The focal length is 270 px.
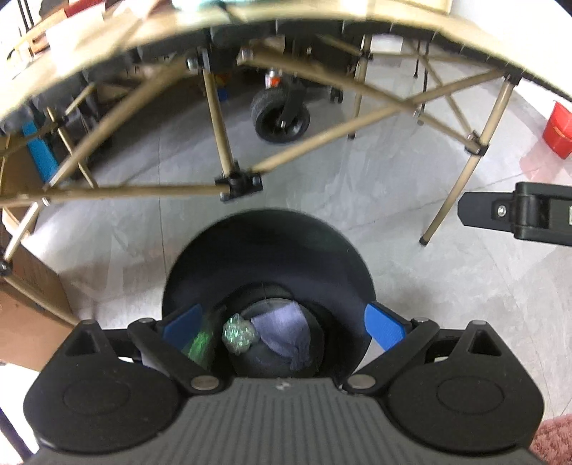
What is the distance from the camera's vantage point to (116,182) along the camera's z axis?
725 millimetres

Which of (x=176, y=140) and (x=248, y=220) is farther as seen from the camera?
(x=176, y=140)

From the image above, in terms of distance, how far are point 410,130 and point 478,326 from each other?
0.988 meters

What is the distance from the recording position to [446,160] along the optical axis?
78.5 centimetres

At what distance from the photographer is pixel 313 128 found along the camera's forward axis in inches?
33.23

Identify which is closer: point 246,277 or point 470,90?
point 246,277

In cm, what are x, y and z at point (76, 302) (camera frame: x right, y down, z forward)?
(-52.5, 16.1, 51.0)

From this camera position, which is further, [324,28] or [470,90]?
[470,90]

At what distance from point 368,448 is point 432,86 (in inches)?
64.04

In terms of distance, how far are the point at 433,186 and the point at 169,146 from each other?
858mm

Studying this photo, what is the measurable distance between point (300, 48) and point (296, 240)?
0.540 m

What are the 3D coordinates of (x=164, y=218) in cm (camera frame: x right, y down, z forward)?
(-31.2, -5.4, 64.5)

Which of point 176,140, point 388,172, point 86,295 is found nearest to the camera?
point 86,295

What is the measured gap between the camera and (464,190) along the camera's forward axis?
71.2cm

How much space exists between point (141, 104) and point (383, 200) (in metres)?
0.630

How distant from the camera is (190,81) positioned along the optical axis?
3.331 feet

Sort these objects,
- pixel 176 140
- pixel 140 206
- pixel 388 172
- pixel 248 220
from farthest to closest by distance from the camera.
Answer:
1. pixel 176 140
2. pixel 388 172
3. pixel 140 206
4. pixel 248 220

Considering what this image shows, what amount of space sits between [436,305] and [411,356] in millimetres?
554

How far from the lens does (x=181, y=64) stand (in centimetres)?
15.7

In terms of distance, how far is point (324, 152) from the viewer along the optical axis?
30.56 inches

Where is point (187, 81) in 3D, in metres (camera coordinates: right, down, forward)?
(-0.447, -0.726, 1.019)

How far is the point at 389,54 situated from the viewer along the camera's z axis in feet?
1.575

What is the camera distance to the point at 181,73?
16.2cm
